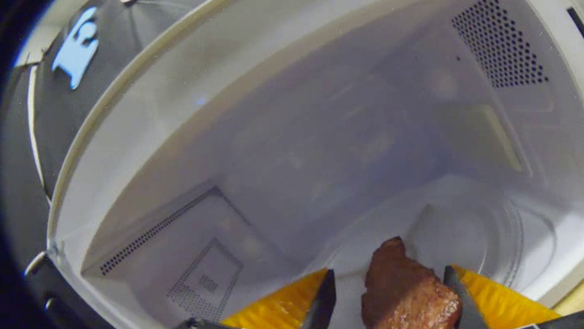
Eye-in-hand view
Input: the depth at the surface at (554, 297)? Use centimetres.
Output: 8.1 cm
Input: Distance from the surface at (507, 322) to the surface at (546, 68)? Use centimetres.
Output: 13.7 cm
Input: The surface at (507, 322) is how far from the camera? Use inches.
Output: 2.1 in
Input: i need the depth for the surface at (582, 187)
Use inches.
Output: 3.3 in
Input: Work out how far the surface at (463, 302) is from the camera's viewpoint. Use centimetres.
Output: 8.3 cm
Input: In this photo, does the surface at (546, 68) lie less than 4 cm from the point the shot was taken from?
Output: no
